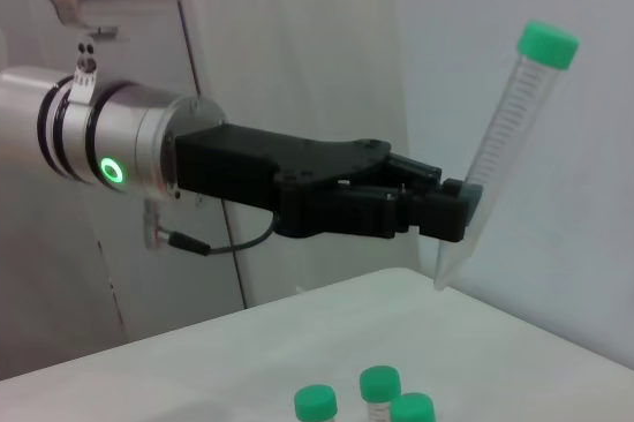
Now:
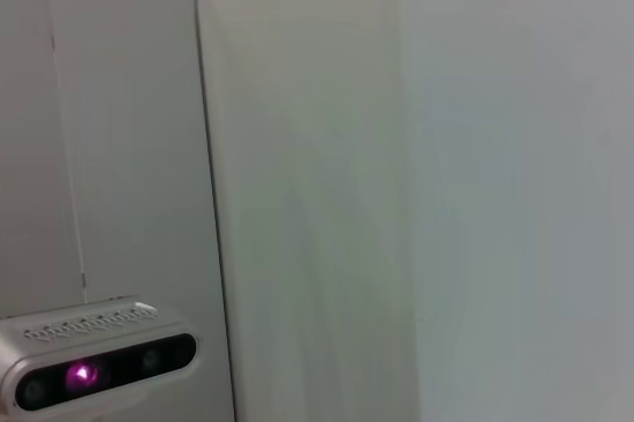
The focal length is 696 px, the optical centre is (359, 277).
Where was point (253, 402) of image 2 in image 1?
[244, 213]
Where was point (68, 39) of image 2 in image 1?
out of view
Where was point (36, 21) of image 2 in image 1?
out of view
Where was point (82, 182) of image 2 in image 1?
out of view
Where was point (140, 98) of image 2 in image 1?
out of view
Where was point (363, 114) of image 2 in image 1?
out of view
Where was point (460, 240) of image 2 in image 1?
out of view
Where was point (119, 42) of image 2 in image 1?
out of view
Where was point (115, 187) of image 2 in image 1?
out of view
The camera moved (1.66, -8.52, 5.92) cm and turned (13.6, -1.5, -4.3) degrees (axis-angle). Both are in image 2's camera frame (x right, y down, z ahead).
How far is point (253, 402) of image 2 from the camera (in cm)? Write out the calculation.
Match in image 1: (244, 213)
Lens distortion: small
Without the rotation = (244, 213) rotated by (-13.6, 1.5, 4.3) degrees = (261, 371)
Disparity in y = 371 − 402 = -31 px
Pixels from centre = 371 − 277 = 94 px
Depth = (focal length × move down − pixels from centre × move ahead) ÷ disparity = (696 × (-8.52) − 94 × 5.92) ÷ (-31) = (-5929.92 − 556.48) ÷ (-31) = -6486.4 ÷ (-31) = 209.2 cm
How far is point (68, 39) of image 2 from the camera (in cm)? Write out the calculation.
Match in image 1: out of view, so can't triangulate
Estimated depth ≈ 192.8 cm
